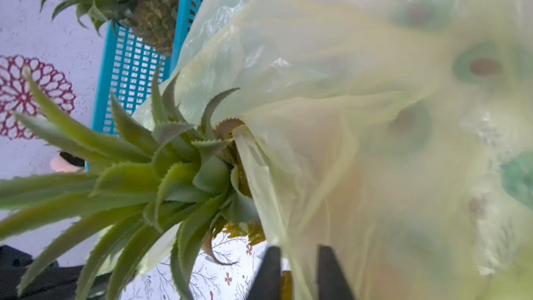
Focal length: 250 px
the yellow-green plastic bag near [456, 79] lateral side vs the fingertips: right
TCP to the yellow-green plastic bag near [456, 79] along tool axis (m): 0.127
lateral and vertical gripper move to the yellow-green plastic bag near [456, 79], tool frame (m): right 0.120 / up 0.026
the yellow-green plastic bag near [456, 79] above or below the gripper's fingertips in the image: above
